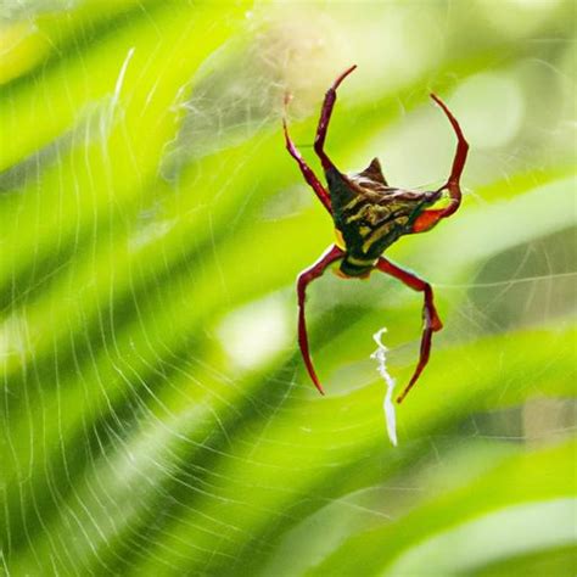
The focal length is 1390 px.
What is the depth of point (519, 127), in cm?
12.0
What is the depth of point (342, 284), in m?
0.119
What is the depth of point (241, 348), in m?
0.120
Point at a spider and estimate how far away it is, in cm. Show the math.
Pixel: (373, 224)
Opposite edges: (356, 66), (399, 402)
Size in the image = √((399 - 356)² + (402 - 66)²) = 339 px
True size ≈ 2.8 cm
Depth = focal length · true size / size in the image = 1390 · 2.8 / 339 = 11.5 cm
